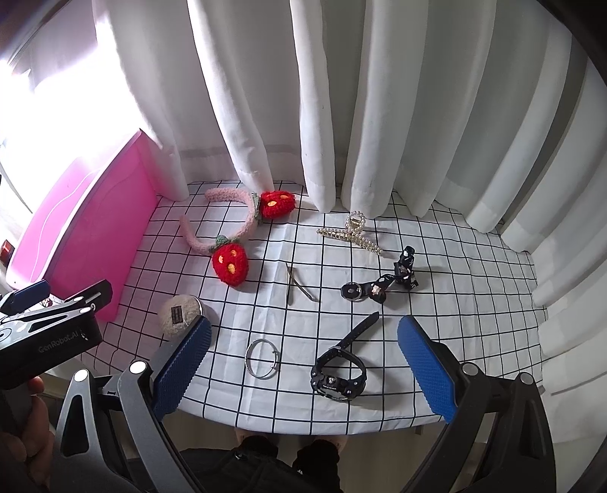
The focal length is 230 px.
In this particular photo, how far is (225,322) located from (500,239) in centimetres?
59.6

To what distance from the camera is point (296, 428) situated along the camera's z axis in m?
0.237

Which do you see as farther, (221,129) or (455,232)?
(455,232)

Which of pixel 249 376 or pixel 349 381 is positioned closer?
pixel 349 381

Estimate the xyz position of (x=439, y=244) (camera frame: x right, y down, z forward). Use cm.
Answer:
(25.6, -2.7, 39.1)

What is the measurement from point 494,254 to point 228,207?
0.567 m

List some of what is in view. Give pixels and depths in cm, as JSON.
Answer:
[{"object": "table", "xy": [474, 265], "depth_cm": 36.6}]

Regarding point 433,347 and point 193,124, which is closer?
point 433,347

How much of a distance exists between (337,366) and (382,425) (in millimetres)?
109

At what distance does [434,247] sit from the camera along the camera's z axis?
388 mm

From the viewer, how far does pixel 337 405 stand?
0.835 feet

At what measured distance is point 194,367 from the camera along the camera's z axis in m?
0.085

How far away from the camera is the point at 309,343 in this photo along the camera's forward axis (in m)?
0.303

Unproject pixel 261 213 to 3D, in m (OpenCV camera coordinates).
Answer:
(-0.074, -0.077, 0.394)

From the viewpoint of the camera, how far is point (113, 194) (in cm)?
28.1

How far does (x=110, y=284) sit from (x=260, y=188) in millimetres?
330

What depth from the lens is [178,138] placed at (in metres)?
0.394

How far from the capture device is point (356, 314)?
12.81 inches
